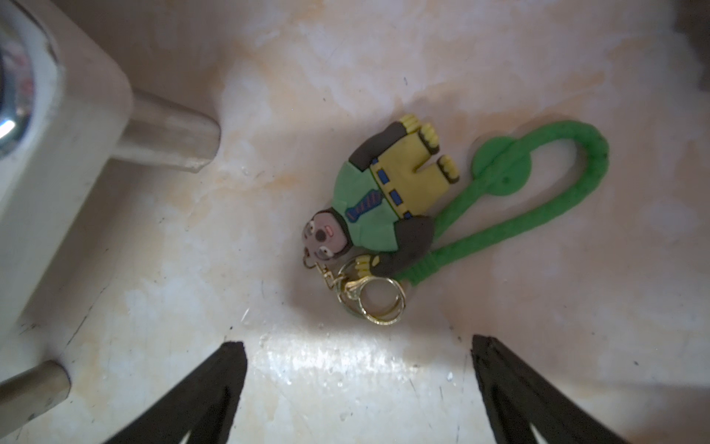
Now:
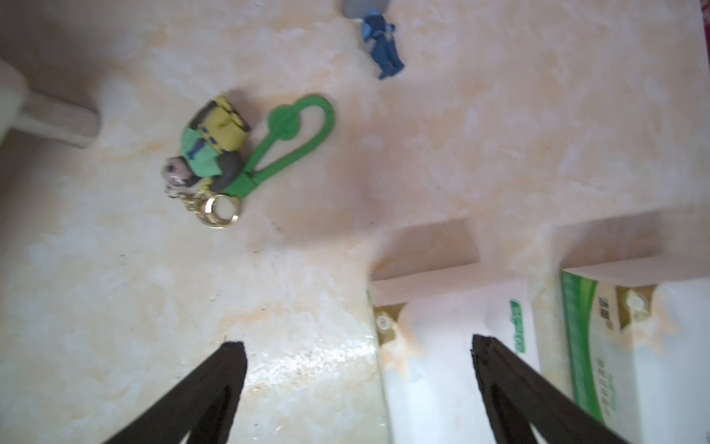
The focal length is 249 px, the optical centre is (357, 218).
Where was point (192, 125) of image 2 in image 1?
[359, 163]
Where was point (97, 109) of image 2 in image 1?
[217, 117]
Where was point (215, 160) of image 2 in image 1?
[391, 228]
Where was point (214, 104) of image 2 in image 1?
[403, 131]
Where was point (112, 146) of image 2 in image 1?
[231, 173]
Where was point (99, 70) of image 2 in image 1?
[224, 58]
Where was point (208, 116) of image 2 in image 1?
[390, 150]
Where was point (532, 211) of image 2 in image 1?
out of view
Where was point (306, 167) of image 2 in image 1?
[525, 245]
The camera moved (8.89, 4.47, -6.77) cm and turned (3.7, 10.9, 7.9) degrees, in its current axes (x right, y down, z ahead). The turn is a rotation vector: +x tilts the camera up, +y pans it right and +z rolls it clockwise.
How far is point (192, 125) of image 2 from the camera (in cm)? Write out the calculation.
Same point in image 1: (359, 163)
Lens distortion: small
Without the rotation = (359, 163) rotated by (-3.7, -10.9, -7.9) degrees = (305, 182)
Disparity in x = 305 - 192 = 113 px
Pixels from centre = 305 - 357 = -52 px
Depth = (focal length * move right - pixels from centre * move ahead) / disparity = (249 * 8.89 - (-52) * (-6.77)) / 113 = (2213.61 - 352.04) / 113 = 1861.57 / 113 = 16.5 cm
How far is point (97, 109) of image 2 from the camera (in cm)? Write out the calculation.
Same point in image 1: (217, 117)
Lens distortion: small, but non-square pixels can throw off triangulation
Depth by eye ~ 17.6 cm
